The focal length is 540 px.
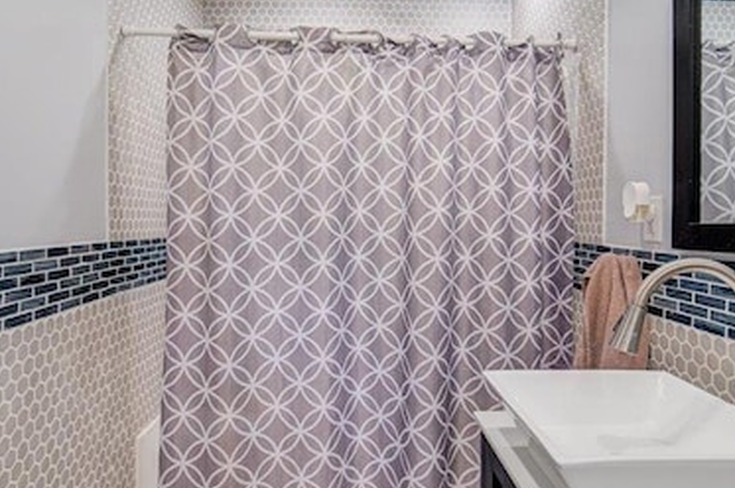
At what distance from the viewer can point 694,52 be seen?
1.18 metres

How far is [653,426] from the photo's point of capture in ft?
3.42

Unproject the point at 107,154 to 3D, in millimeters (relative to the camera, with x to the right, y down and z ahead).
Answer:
(-796, -275, 1660)

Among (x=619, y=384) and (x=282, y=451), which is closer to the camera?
(x=619, y=384)

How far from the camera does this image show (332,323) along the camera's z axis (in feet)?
5.70

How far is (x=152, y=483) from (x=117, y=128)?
4.12ft

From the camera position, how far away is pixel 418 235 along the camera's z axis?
5.71 ft

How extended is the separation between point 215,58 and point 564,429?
1.44m

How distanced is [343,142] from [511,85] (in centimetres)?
58

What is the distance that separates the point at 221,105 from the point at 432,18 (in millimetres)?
1433

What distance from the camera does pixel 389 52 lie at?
1748mm

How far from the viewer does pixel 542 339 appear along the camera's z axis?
1754mm

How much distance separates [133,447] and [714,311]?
1778mm

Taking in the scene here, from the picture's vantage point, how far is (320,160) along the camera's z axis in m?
1.72

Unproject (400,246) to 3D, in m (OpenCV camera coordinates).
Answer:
(0.11, 0.01, 1.74)

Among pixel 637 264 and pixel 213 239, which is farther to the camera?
pixel 213 239

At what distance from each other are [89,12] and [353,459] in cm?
158

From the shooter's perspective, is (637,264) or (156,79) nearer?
(637,264)

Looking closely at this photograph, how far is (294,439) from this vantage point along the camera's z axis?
5.69 ft

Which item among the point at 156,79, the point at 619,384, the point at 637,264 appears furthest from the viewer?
the point at 156,79

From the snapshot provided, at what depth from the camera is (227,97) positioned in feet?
5.56

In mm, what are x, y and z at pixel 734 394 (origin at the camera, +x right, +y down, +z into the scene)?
(762, 313, 1108)

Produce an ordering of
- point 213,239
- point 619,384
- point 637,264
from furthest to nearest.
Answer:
point 213,239 → point 637,264 → point 619,384
